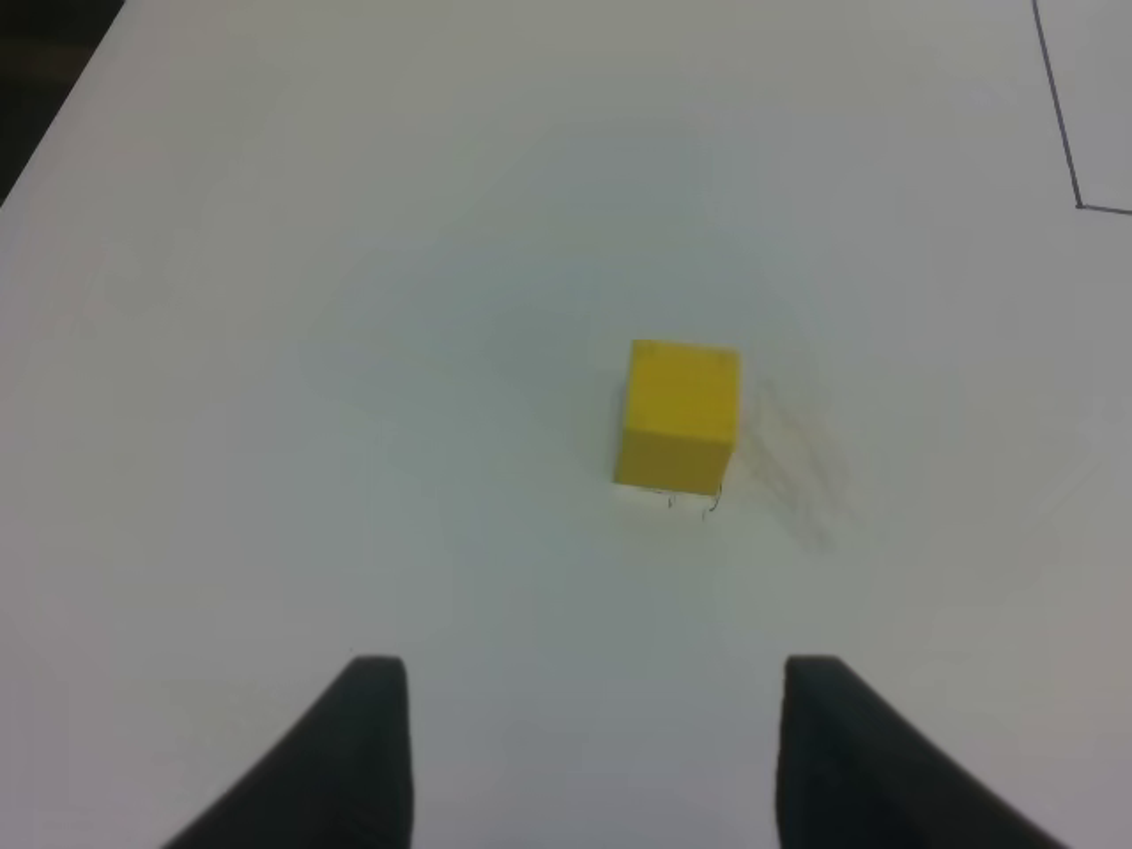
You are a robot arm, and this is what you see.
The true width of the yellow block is 3.2cm.
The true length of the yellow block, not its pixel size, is 4.6cm.
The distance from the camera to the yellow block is 31.2cm.
